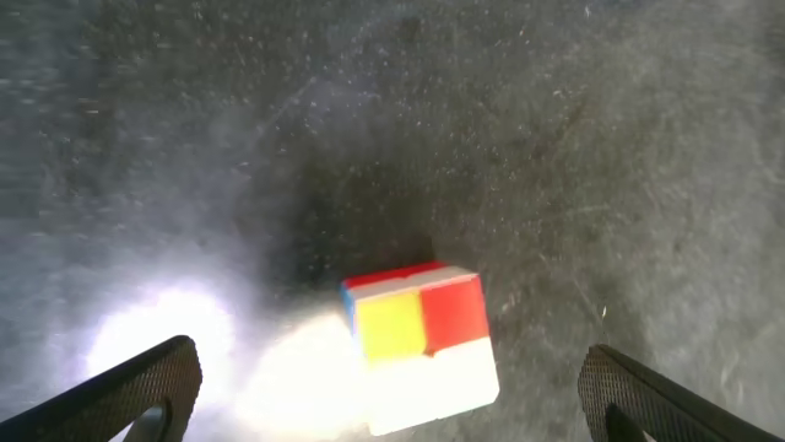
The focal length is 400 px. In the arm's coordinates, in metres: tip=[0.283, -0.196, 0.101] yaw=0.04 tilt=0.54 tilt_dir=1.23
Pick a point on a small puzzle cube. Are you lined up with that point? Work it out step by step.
Small puzzle cube: at (418, 348)
Going straight down, the gripper lands at: (362, 306)
Gap right in the picture ≈ 0.021 m
Gap up in the picture ≈ -0.017 m
Picture right, in the arm's axes = (cos(yaw), sin(yaw)) = (cos(0.04), sin(0.04)) = (0.999, 0.040)
Picture up, in the arm's axes = (-sin(yaw), cos(yaw)) = (-0.040, 0.999)
Move = gap right × picture right + gap up × picture up = 0.021 × (0.999, 0.040) + (-0.017) × (-0.040, 0.999) = (0.022, -0.016) m
Goal = tip + move = (0.283, -0.196) + (0.022, -0.016) = (0.305, -0.212) m
Distance to move = √(0.022² + (-0.016)²) = 0.027 m
Lined up (within 0.02 m)? 0.027 ≥ 0.02, so no
